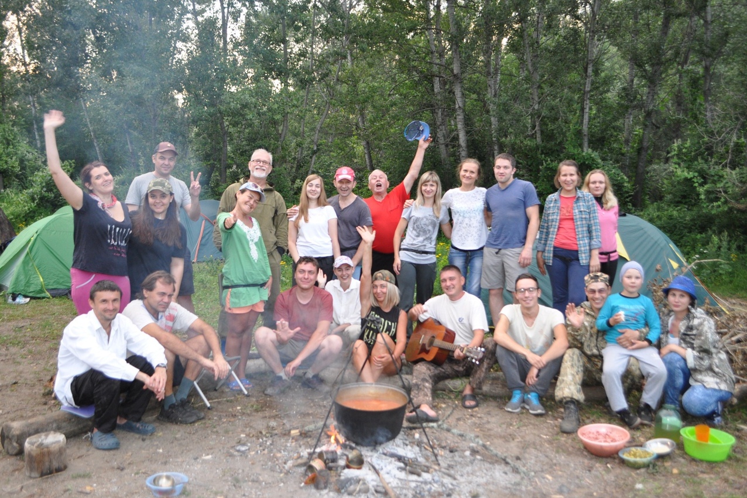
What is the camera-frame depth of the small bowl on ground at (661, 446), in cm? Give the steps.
Opposite edges: (642, 446), (676, 446)
True size across the view ~ 22.4 cm
Size in pixels = 676 - 642 = 34 px
Focal length ~ 560 px
Distance = focal length * true size / size in pixels = 560 * 22.4 / 34 = 368.9 cm
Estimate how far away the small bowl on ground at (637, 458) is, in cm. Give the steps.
Opposite edges: (618, 455), (656, 455)
True size across the view ~ 24.9 cm
Size in pixels = 656 - 618 = 38 px
Distance = focal length * true size / size in pixels = 560 * 24.9 / 38 = 366.9 cm
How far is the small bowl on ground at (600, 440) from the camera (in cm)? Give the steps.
Opposite edges: (578, 437), (630, 437)
True size across the view ~ 36.1 cm
Size in pixels = 630 - 578 = 52 px
Distance = focal length * true size / size in pixels = 560 * 36.1 / 52 = 388.8 cm
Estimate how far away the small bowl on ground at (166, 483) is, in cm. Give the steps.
Opposite edges: (145, 481), (188, 481)
True size across the view ~ 24.2 cm
Size in pixels = 188 - 145 = 43 px
Distance = focal length * true size / size in pixels = 560 * 24.2 / 43 = 315.2 cm
